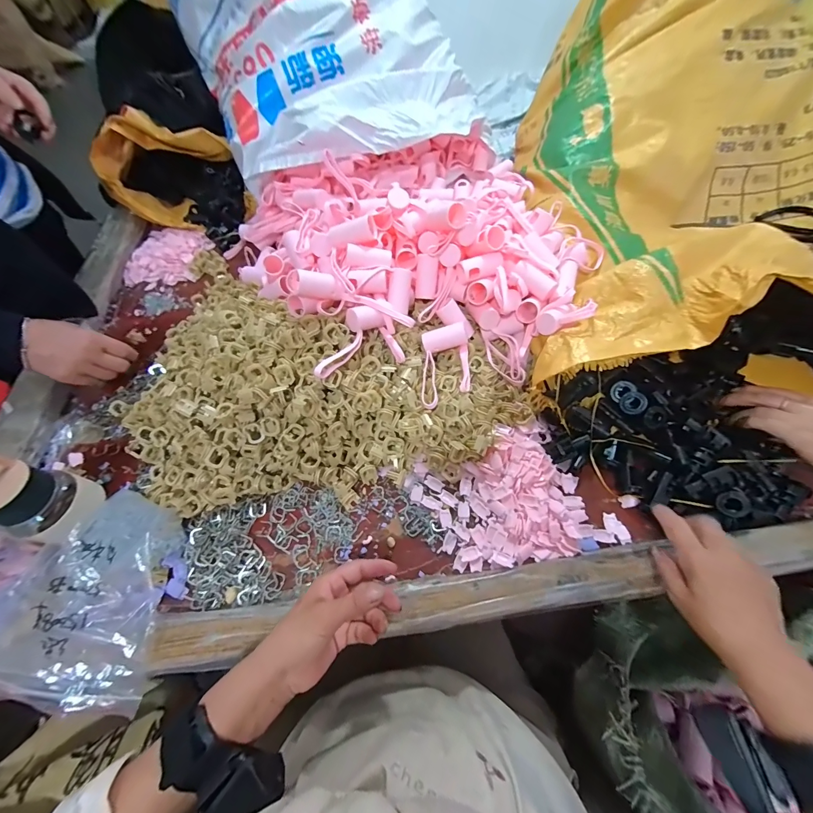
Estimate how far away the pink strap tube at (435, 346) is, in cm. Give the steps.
Edges: (434, 329), (434, 408)
Actual size: about 10.8 cm
Apparent size = 408 - 329 = 79 px
Focal length: about 350 px
Distance from the camera = focal length * actual size / apparent size = 350 * 10.8 / 79 = 47.8 cm
